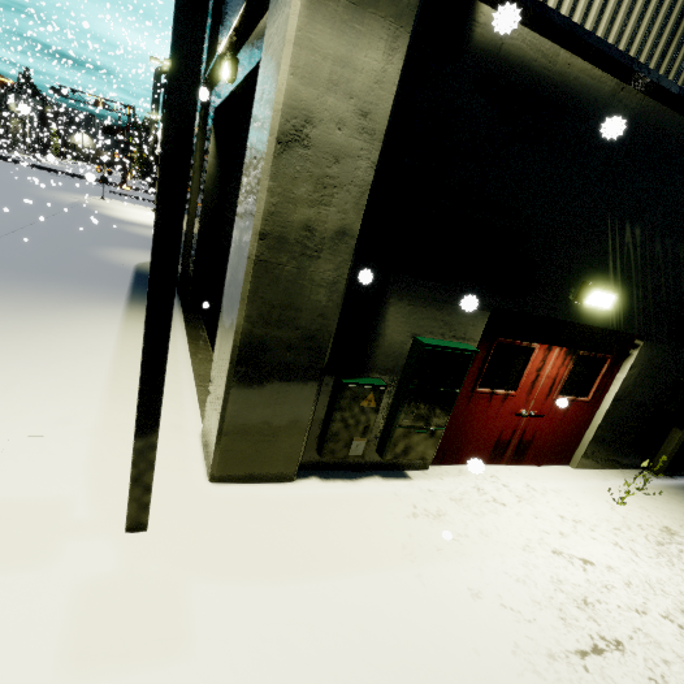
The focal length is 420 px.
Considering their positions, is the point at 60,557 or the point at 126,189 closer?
the point at 60,557

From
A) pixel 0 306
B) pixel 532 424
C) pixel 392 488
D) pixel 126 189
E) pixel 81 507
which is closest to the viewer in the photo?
pixel 81 507

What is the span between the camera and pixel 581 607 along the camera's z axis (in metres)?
4.02

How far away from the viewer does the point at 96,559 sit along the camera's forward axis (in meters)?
3.03

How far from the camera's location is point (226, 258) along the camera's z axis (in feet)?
25.7

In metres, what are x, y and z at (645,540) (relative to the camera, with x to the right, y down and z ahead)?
(3.95, 2.62, 5.53)

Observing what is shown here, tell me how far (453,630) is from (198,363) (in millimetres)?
5810

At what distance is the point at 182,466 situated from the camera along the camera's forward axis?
4388mm

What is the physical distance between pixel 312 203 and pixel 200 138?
8.06 m

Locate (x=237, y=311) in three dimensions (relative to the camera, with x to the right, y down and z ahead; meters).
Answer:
(-0.97, -0.27, 3.80)

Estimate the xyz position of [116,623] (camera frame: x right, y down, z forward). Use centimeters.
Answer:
(-155, 194, 263)

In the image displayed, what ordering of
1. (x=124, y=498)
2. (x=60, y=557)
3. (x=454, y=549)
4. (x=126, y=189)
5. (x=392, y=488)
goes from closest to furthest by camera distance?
1. (x=60, y=557)
2. (x=124, y=498)
3. (x=454, y=549)
4. (x=392, y=488)
5. (x=126, y=189)

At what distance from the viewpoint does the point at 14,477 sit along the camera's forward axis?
3579 millimetres

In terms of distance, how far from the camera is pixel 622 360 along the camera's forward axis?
6.63 m

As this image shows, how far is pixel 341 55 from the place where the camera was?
336cm

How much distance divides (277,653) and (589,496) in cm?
546

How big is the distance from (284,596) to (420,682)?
1157mm

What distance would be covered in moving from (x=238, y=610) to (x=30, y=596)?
145 centimetres

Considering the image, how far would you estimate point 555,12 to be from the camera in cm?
387

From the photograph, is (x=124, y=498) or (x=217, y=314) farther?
(x=217, y=314)

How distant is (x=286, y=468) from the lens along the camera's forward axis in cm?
454

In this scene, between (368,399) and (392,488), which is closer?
(368,399)

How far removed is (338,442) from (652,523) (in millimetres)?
4826
